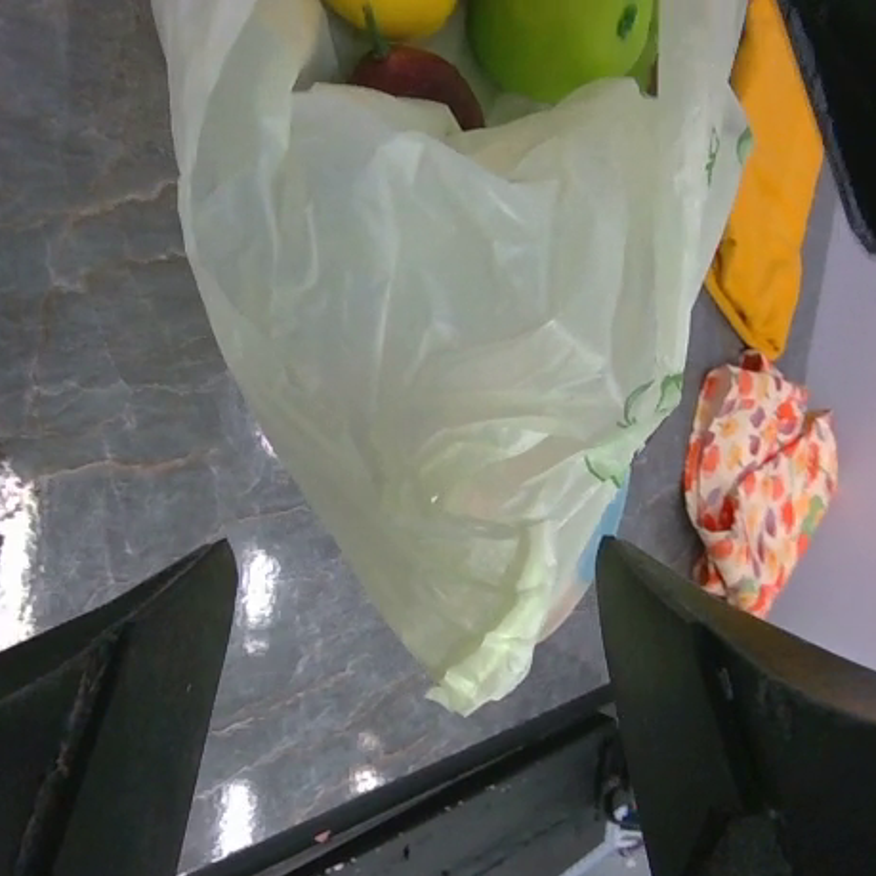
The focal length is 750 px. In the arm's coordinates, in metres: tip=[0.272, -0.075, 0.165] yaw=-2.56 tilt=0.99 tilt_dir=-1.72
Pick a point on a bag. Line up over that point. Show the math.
Bag: at (451, 310)
Spot straight below the gripper: (90, 452)
Gap right in the image ~ 0.026 m
Gap up in the image ~ 0.047 m
Image right, in the arm's axes = (cos(yaw), sin(yaw)) = (cos(-2.56), sin(-2.56)) = (-0.836, -0.549)
Image up, in the arm's axes = (-sin(yaw), cos(yaw)) = (0.549, -0.836)
Move = gap right * image right + gap up * image up = 0.026 * (-0.836, -0.549) + 0.047 * (0.549, -0.836) = (0.004, -0.054) m
Goal = tip + move = (0.272, -0.075) + (0.004, -0.054) = (0.276, -0.129) m
Length of the move = sqrt(0.004**2 + (-0.054)**2) = 0.054 m
Lined up before the move (within 0.02 m)? 0.054 >= 0.02, so no
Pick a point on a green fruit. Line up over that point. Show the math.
Green fruit: at (544, 48)
Spot straight below the gripper: (90, 452)
Gap right in the image ~ 0.184 m
Gap up in the image ~ 0.157 m
Image right, in the arm's axes = (cos(yaw), sin(yaw)) = (cos(-2.56), sin(-2.56)) = (-0.836, -0.549)
Image up, in the arm's axes = (-sin(yaw), cos(yaw)) = (0.549, -0.836)
Move = gap right * image right + gap up * image up = 0.184 * (-0.836, -0.549) + 0.157 * (0.549, -0.836) = (-0.068, -0.232) m
Goal = tip + move = (0.272, -0.075) + (-0.068, -0.232) = (0.204, -0.307) m
Length of the move = sqrt((-0.068)**2 + (-0.232)**2) = 0.242 m
Lined up before the move (within 0.02 m)? 0.242 >= 0.02, so no
